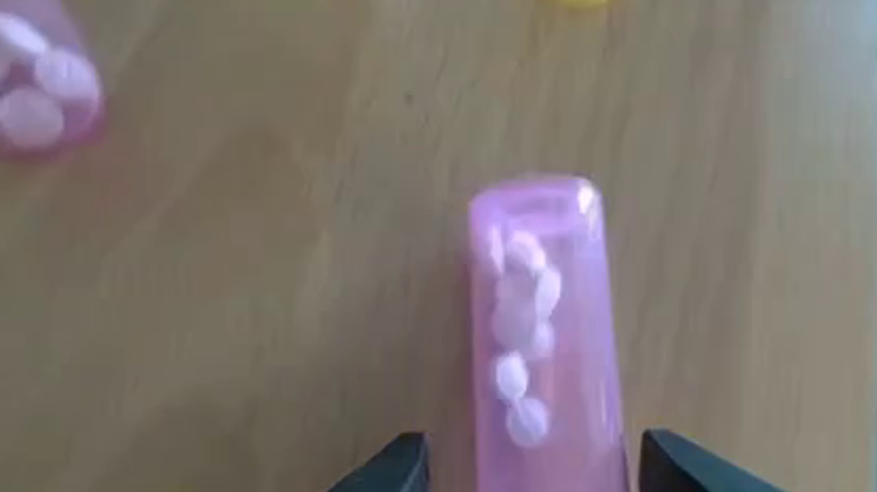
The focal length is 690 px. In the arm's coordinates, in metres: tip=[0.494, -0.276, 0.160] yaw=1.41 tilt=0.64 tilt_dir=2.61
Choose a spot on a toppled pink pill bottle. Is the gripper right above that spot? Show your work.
Toppled pink pill bottle: pixel (535, 372)
Where the gripper would land: (546, 456)
Offset right in the picture ≈ -0.002 m
Offset up in the picture ≈ 0.014 m
Picture right, in the arm's axes = (cos(yaw), sin(yaw)) = (cos(1.41), sin(1.41)) = (0.160, 0.987)
Picture up, in the arm's axes = (-sin(yaw), cos(yaw)) = (-0.987, 0.160)
Move = offset right * picture right + offset up * picture up = -0.002 * (0.160, 0.987) + 0.014 * (-0.987, 0.160) = (-0.014, 0.000) m
Target = tip + move = (0.494, -0.276) + (-0.014, 0.000) = (0.480, -0.276) m
Length of the move = sqrt((-0.014)^2 + 0.000^2) = 0.014 m
Lined up (within 0.02 m)? 0.014 < 0.02, so yes
